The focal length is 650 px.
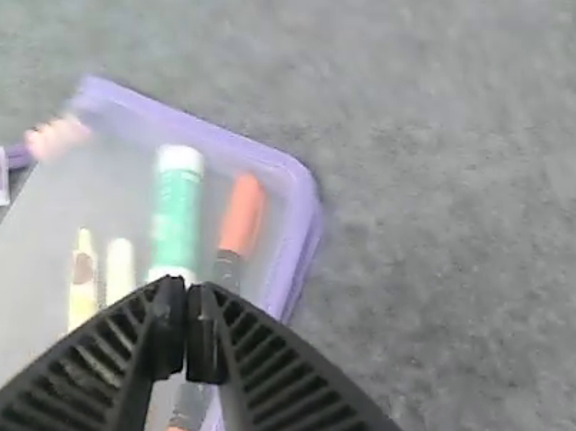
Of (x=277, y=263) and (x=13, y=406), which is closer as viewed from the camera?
(x=13, y=406)

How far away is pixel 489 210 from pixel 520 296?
38 mm

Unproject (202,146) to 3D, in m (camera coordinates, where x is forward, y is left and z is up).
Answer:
(0.302, 0.040, 0.033)

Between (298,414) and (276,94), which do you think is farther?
(276,94)

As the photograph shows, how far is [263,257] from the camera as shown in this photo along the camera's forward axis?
0.913ft

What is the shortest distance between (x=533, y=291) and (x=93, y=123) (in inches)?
8.48

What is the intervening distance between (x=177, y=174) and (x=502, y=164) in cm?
14.3

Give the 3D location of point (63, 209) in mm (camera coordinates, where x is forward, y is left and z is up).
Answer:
(298, 106, 3)

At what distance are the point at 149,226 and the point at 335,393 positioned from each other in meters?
0.20

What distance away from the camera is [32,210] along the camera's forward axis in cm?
29.9

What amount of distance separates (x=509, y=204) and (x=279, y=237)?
0.10 meters

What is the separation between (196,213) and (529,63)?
173 mm

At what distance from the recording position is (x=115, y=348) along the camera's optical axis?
4.29 inches

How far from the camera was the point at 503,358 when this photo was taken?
0.25 m

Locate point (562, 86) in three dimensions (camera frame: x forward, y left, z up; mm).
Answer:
(310, -125, 59)

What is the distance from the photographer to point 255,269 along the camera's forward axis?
0.905 feet

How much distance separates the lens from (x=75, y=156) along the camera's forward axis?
313mm

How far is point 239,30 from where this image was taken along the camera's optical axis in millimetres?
349

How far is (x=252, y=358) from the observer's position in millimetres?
108

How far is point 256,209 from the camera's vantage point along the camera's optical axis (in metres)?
0.29

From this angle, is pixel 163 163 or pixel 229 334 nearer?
pixel 229 334
